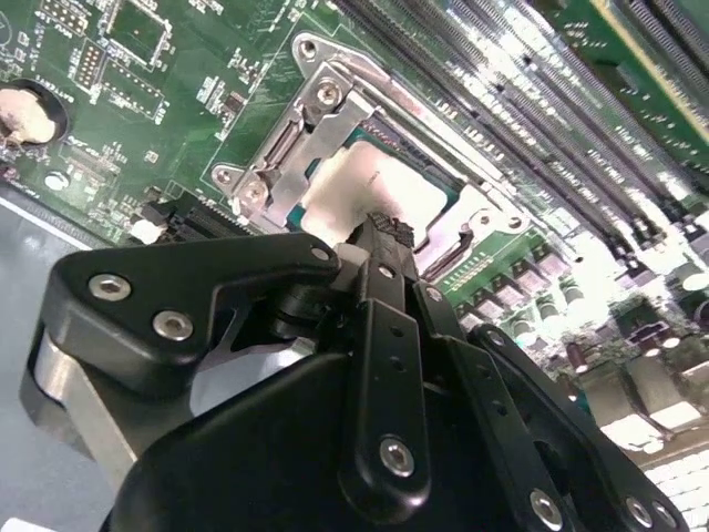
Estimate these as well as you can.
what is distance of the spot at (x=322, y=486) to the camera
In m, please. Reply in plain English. The camera depth at the spot at (x=322, y=486) is 0.061 metres.
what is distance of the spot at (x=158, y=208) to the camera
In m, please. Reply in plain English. The camera depth at the spot at (x=158, y=208) is 0.156 metres.
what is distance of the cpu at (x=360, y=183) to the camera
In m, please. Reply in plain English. The camera depth at the cpu at (x=360, y=183) is 0.152 metres.
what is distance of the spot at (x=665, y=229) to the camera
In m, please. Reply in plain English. The camera depth at the spot at (x=665, y=229) is 0.147 metres.
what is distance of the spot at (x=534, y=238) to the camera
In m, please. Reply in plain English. The camera depth at the spot at (x=534, y=238) is 0.167 metres.
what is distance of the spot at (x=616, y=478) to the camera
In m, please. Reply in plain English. The camera depth at the spot at (x=616, y=478) is 0.082 metres.
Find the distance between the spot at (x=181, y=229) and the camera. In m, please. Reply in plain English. The spot at (x=181, y=229) sits 0.173 metres from the camera.
